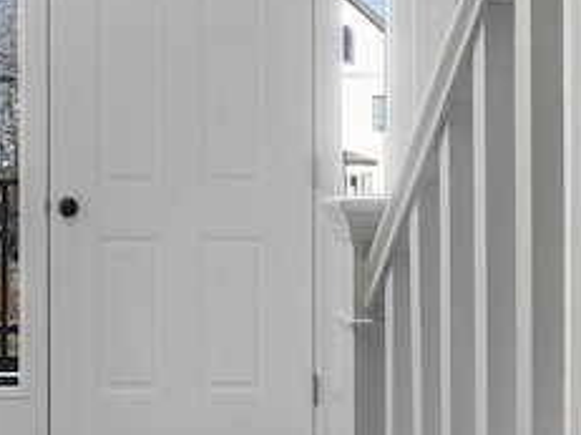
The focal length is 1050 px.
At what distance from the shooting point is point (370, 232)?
1.60 metres

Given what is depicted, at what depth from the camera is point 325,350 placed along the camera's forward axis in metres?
3.63

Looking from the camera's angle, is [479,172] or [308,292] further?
[308,292]

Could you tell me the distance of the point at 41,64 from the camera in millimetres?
3453

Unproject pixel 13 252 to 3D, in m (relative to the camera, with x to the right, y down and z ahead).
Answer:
(-0.94, 0.12, 3.50)

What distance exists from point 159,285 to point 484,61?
2502mm

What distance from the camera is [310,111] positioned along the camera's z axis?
3.61m

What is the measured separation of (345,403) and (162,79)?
6.78 feet

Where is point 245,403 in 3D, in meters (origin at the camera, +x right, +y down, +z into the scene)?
(-0.16, 0.63, 3.60)

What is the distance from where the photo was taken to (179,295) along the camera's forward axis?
357 centimetres

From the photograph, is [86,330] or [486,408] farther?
[86,330]

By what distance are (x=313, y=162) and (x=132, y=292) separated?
76 cm

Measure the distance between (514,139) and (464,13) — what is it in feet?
0.53

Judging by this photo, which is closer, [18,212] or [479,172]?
[479,172]

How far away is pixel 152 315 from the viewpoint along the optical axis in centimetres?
355

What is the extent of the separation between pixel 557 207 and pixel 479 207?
5.5 inches

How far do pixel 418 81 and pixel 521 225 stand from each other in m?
2.66

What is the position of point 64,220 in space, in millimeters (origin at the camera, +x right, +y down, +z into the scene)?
(-762, 9, 3483)

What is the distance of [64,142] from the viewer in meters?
3.47

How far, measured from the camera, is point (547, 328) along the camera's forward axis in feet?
3.39

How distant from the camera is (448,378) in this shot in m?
1.27
